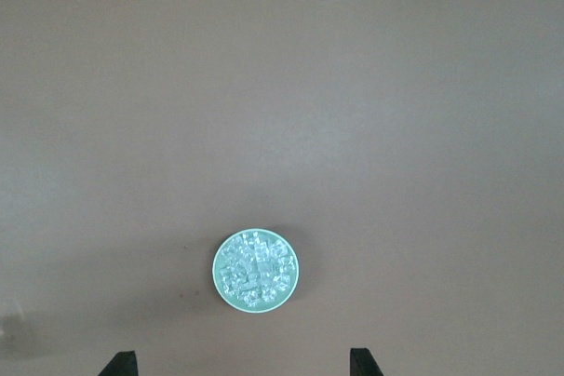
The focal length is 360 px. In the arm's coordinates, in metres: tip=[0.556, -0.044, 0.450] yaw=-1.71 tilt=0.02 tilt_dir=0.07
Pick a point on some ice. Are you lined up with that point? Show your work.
Ice: pixel (254, 272)
Spot straight below the gripper: (260, 238)
Error right in the picture ≈ -0.010 m
Error up in the picture ≈ -0.056 m
Picture right, in the arm's axes = (cos(yaw), sin(yaw)) = (cos(-1.71), sin(-1.71)) = (-0.139, -0.990)
Picture up, in the arm's axes = (-sin(yaw), cos(yaw)) = (0.990, -0.139)
Move = error right * picture right + error up * picture up = -0.010 * (-0.139, -0.990) + (-0.056) * (0.990, -0.139) = (-0.054, 0.018) m
Target = tip + move = (0.556, -0.044) + (-0.054, 0.018) = (0.502, -0.026) m
Distance to move = sqrt((-0.054)^2 + 0.018^2) = 0.057 m
Lined up (within 0.02 m)? 0.057 >= 0.02, so no
